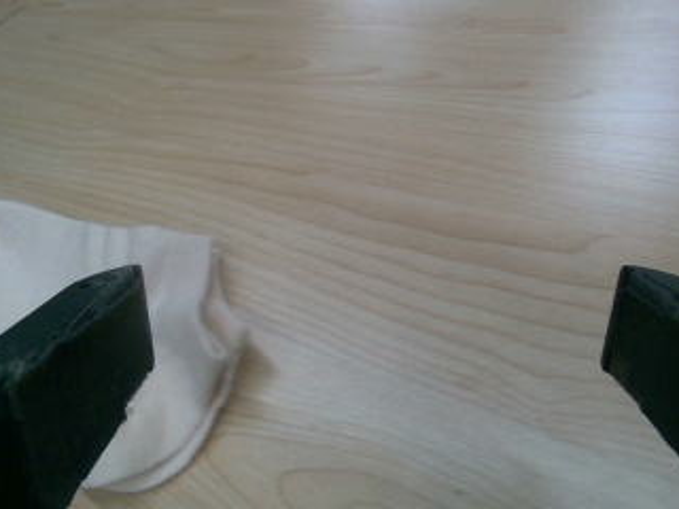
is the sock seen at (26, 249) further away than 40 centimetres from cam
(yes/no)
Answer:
no
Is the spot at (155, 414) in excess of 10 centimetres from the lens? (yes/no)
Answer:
yes
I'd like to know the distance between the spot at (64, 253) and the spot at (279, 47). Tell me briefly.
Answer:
Straight line: 19.3 centimetres.
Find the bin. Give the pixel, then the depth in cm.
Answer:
No bin in view, so I can't say.
